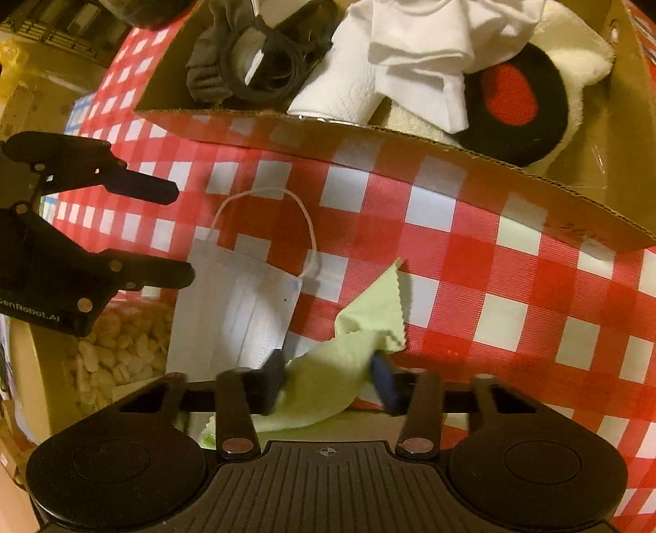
Input: Looking at this photo, is point (x=431, y=459) or point (x=542, y=358) farther from where the picture was taken?
a: point (x=542, y=358)
b: point (x=431, y=459)
Output: a
Input: Which lies at a shorter distance from the camera: point (x=245, y=44) or point (x=172, y=194)?
a: point (x=245, y=44)
b: point (x=172, y=194)
Output: a
Input: Which is at a greater distance from the camera, point (x=421, y=54) or point (x=355, y=328)?
a: point (x=421, y=54)
b: point (x=355, y=328)
Output: b
Input: Find the distance between point (x=172, y=194) and point (x=456, y=219).
a: 0.087 m
b: 0.190 m
Output: b
